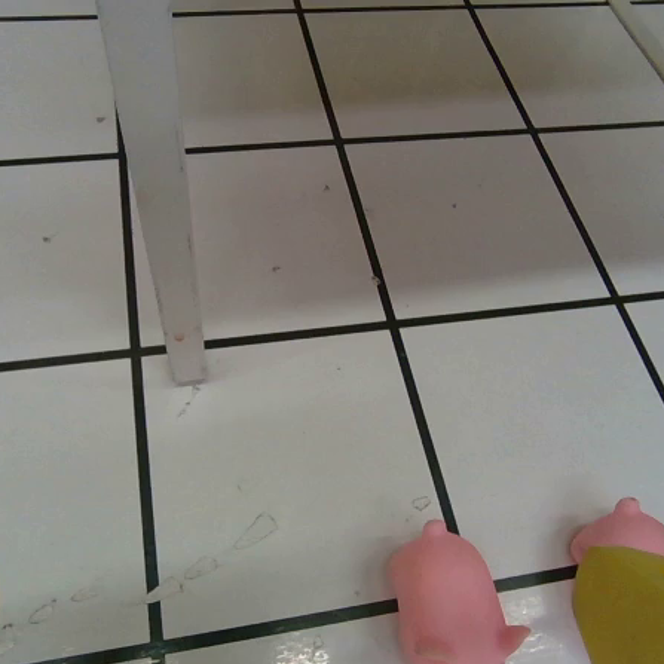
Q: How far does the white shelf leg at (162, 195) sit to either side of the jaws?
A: Left by 2.7 centimetres.
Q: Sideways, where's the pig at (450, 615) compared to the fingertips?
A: Right by 4.6 centimetres.
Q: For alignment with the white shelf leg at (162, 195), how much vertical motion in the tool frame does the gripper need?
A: Up by 4.7 centimetres.
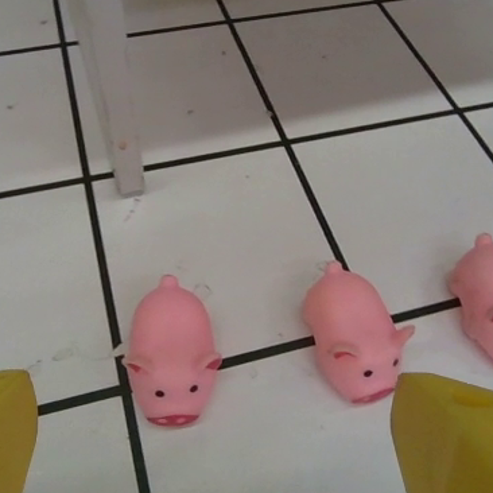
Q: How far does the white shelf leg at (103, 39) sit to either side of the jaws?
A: Left by 3.6 centimetres.
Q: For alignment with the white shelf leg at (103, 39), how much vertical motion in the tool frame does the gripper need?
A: Up by 4.3 centimetres.
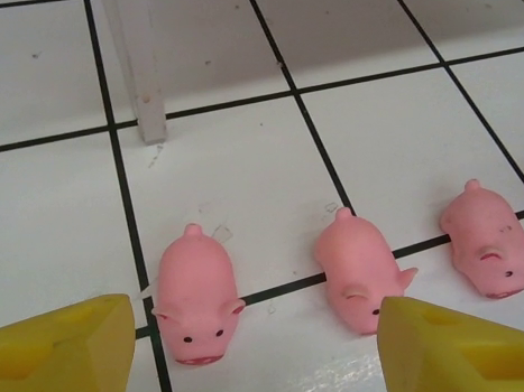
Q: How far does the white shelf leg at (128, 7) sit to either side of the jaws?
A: Left by 4.2 centimetres.
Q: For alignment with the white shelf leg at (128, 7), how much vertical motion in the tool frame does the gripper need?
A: Up by 5.1 centimetres.
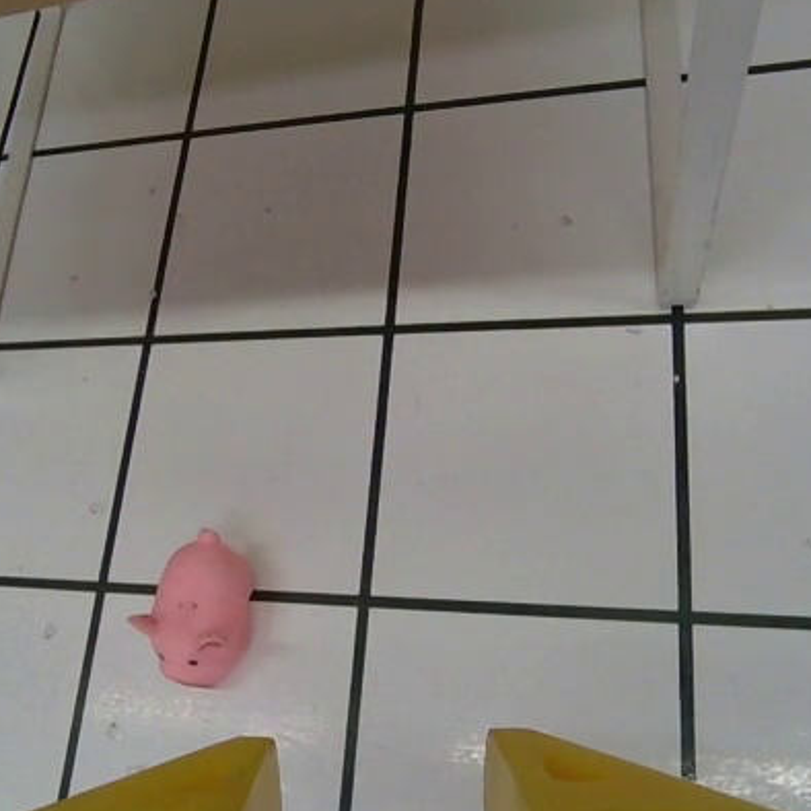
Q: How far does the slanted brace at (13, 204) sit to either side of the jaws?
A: Left by 16.2 centimetres.
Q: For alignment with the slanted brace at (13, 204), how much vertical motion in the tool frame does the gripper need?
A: Up by 1.9 centimetres.
